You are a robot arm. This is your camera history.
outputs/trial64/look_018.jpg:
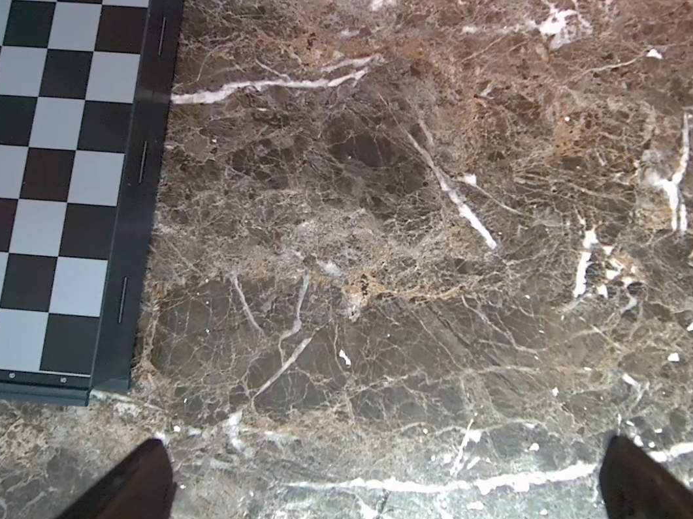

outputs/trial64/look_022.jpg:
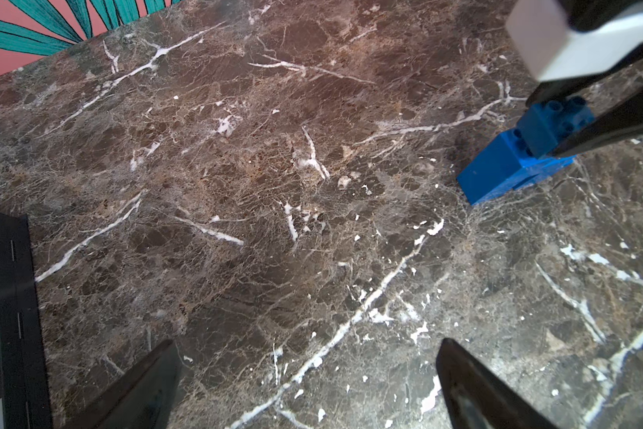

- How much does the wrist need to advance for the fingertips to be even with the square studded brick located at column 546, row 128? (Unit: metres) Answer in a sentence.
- The approach-axis offset between the TCP and the square studded brick located at column 546, row 128 is 0.111 meters.
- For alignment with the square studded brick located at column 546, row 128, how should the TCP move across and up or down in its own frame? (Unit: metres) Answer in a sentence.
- To line the gripper up with the square studded brick located at column 546, row 128, it should move 0.156 meters to the right and 0.051 meters up.
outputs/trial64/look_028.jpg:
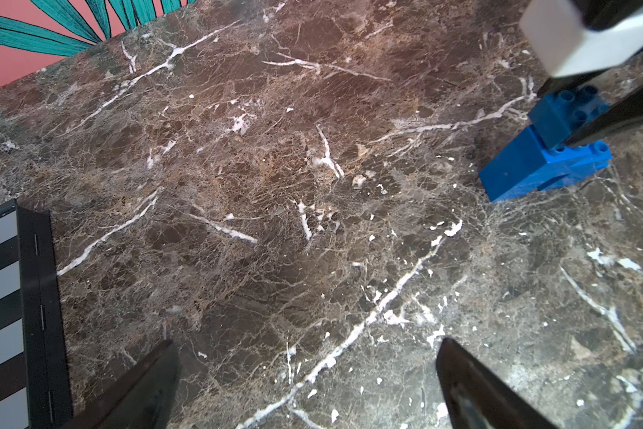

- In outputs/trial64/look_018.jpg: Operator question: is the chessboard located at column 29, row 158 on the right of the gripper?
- no
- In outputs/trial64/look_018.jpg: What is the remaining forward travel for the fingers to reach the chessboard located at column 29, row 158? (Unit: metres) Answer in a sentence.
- The chessboard located at column 29, row 158 lies ahead of the gripper tips, along the gripper axis, by 0.166 meters.
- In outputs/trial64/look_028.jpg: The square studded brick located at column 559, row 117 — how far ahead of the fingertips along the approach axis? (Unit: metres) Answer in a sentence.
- The fingertips would draw level with the square studded brick located at column 559, row 117 after a forward move of 0.116 meters.
